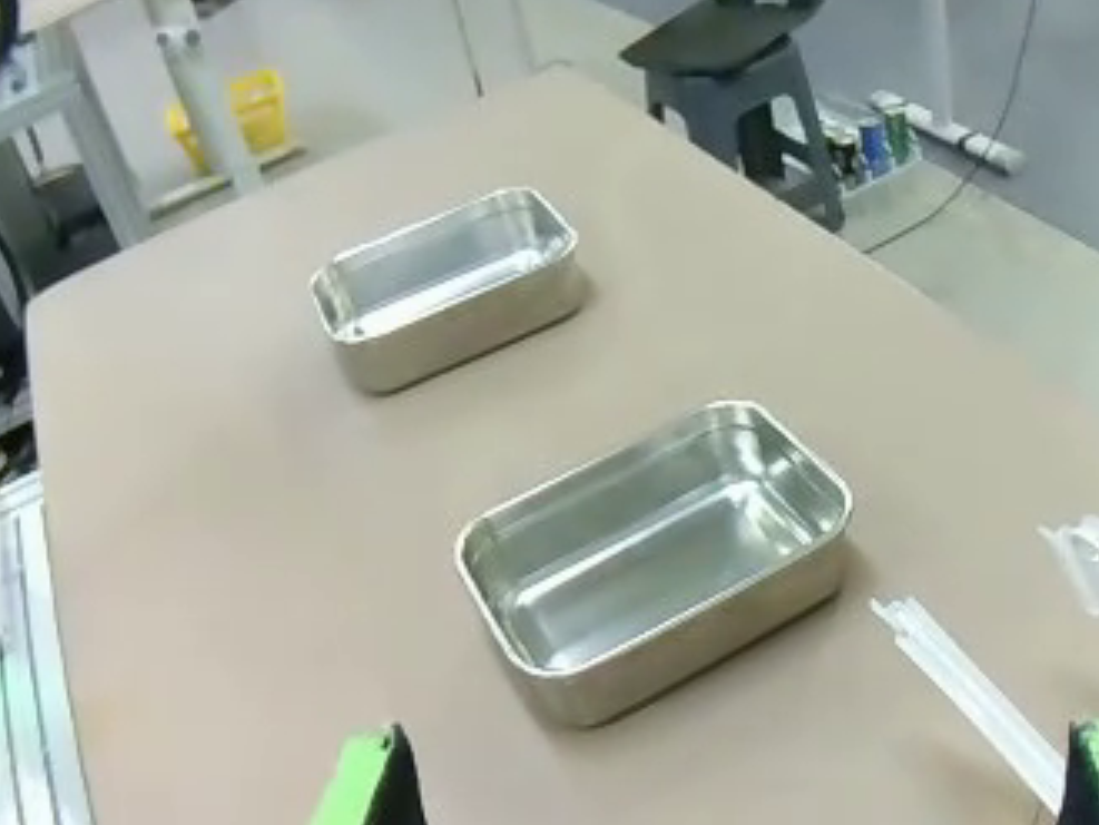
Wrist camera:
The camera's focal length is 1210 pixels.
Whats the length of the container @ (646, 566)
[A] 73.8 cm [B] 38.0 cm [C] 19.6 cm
C

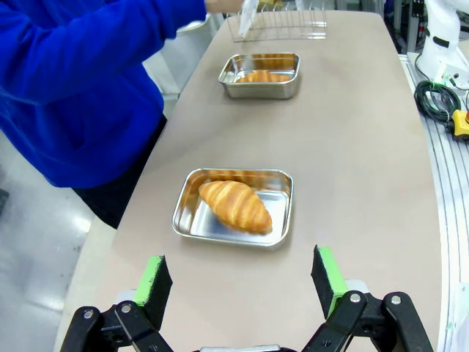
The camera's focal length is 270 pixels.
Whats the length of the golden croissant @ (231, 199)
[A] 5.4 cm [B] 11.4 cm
B

